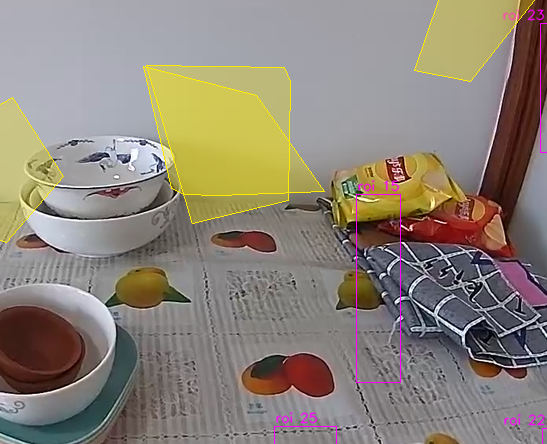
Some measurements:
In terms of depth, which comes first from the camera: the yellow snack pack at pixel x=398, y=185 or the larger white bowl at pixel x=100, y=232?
the larger white bowl
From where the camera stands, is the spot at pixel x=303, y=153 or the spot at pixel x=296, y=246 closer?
the spot at pixel x=296, y=246
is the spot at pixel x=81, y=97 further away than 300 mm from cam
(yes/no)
yes
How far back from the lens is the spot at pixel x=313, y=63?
694 mm
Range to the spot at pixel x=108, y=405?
306 mm
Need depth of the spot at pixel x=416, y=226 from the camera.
672 mm
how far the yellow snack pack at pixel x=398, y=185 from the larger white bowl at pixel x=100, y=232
399 mm
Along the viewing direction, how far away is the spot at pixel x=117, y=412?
313 mm
